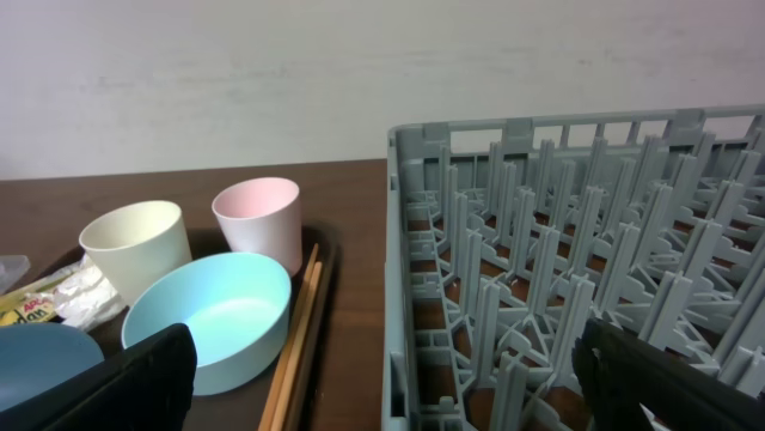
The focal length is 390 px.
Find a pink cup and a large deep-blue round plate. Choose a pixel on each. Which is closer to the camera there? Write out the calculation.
Pink cup: pixel (271, 216), depth ≈ 32.3 cm
Large deep-blue round plate: pixel (49, 351), depth ≈ 26.9 cm
Depths: 26.9 < 32.3
Closer to the camera: large deep-blue round plate
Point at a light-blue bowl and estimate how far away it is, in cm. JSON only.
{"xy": [224, 293], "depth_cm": 33.4}
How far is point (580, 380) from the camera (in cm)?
8.8
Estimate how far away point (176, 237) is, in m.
0.322
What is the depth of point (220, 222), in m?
0.327
